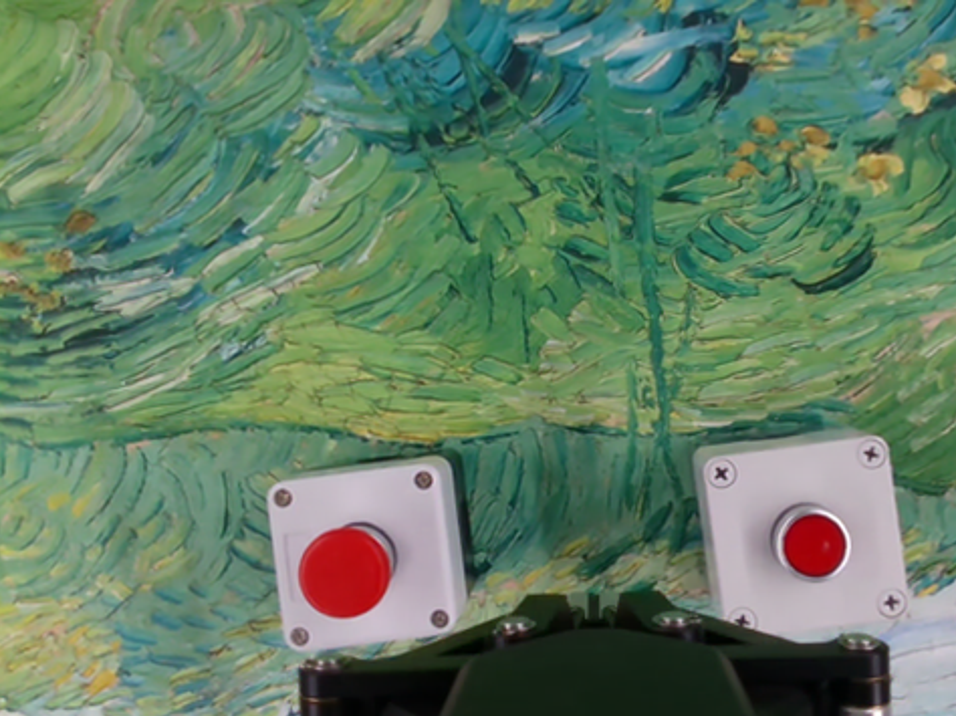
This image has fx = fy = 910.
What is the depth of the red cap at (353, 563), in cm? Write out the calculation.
Actual size: about 3.5 cm
Edges: (312, 605), (378, 539)
Size in pixels = sqrt((378 - 312)^2 + (605 - 539)^2) = 93 px
Depth = focal length * actual size / size in pixels = 910 * 3.5 / 93 = 34.2 cm
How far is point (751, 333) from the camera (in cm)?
44.3
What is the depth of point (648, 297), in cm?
44.3
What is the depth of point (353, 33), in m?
0.440
